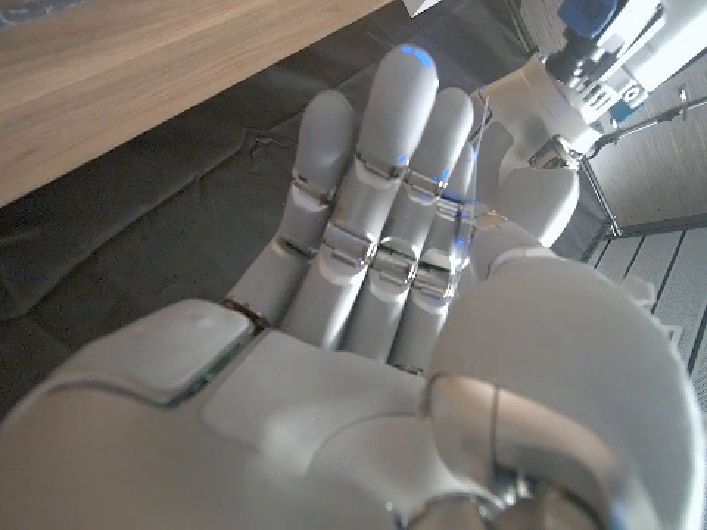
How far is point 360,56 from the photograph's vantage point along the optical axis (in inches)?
28.14

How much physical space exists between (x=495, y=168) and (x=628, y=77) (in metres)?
0.078

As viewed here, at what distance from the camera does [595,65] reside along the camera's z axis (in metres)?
0.141

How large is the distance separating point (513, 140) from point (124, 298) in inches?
21.48

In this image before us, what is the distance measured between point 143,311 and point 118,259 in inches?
2.99

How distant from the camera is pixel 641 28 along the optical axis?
129mm

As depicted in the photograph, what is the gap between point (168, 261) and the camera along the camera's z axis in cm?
54.0

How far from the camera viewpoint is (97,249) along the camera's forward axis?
1.670 ft

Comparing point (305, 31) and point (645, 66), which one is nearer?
point (645, 66)

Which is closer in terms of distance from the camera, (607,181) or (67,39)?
(67,39)

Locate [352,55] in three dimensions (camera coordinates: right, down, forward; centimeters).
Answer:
(0.3, -40.7, 70.7)

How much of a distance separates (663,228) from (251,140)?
2.123 m

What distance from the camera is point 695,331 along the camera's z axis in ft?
3.826

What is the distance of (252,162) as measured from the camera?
60.6 centimetres

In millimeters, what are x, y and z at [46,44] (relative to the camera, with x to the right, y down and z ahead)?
(-248, -166, 306)

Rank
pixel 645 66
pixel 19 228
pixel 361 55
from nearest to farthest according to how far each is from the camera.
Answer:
pixel 645 66 → pixel 19 228 → pixel 361 55

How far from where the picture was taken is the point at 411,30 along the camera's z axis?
0.766 metres

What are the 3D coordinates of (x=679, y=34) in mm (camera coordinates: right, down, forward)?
(151, -99, 138)

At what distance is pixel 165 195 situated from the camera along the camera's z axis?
0.548m

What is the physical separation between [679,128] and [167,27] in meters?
2.018

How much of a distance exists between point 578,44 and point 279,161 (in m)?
0.547

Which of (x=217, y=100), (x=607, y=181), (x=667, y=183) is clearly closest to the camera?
(x=217, y=100)
